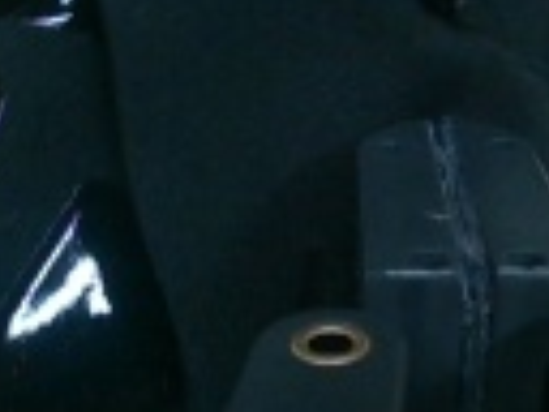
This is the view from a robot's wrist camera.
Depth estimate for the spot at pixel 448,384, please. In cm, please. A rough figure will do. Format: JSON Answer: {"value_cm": 8}
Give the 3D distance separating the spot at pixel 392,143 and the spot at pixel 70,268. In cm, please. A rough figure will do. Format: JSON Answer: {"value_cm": 4}
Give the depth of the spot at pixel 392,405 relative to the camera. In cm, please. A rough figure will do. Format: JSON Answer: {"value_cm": 7}
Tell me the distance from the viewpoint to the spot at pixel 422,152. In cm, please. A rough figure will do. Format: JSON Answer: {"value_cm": 10}
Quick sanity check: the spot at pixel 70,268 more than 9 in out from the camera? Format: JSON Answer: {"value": false}
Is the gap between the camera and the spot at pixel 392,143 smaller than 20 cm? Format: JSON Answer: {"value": true}
